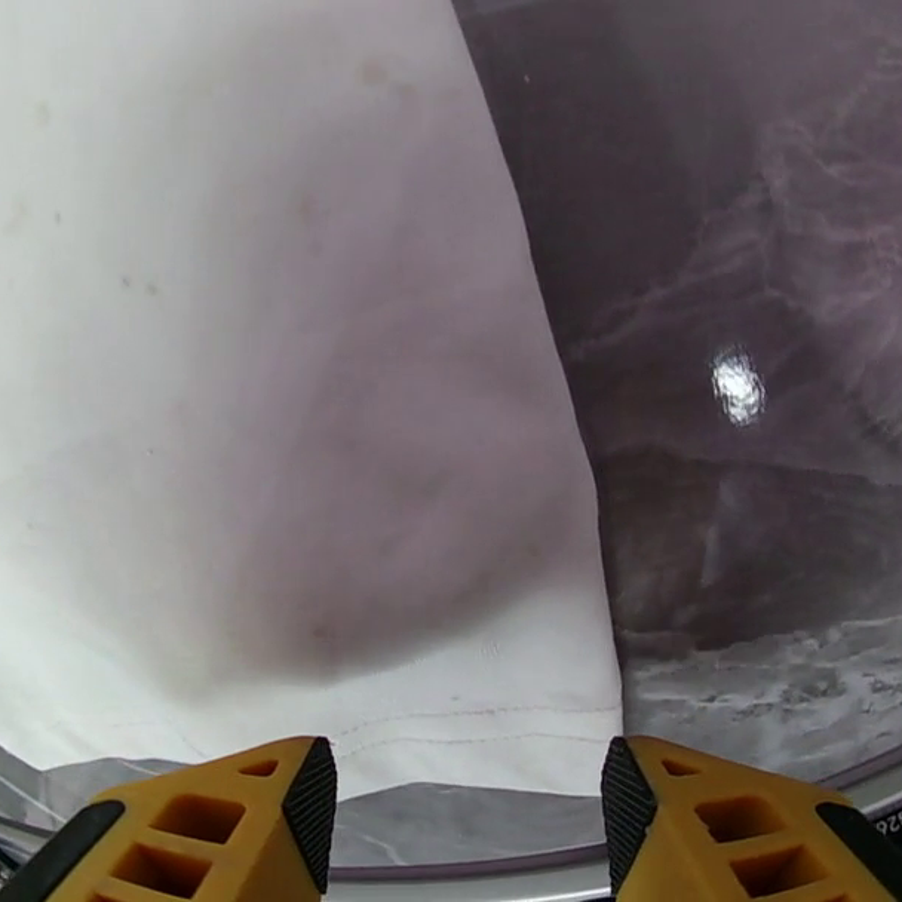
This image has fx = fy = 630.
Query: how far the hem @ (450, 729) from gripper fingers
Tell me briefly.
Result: The distance from the fingertips to the hem @ (450, 729) is 0.028 meters.
